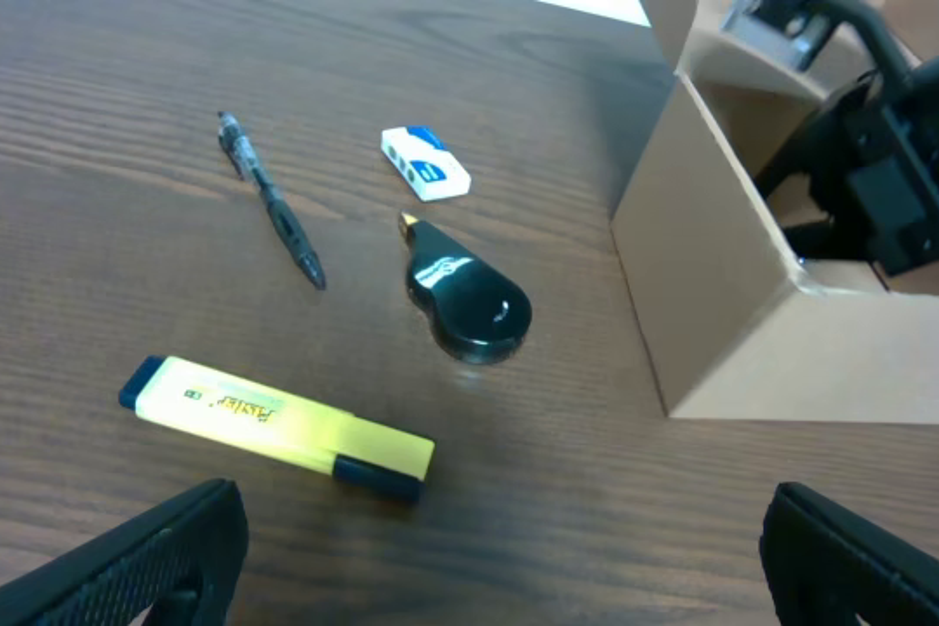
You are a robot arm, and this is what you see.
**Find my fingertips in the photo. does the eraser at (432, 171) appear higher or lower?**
higher

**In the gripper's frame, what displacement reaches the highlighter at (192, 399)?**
left: 11.3 cm, down: 4.7 cm, forward: 10.1 cm

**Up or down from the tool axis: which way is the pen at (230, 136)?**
up

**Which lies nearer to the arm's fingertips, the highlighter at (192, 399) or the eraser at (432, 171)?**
the highlighter

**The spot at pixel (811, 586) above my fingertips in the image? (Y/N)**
N

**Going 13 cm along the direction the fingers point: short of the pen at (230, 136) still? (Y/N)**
Y

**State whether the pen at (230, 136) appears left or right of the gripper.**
left

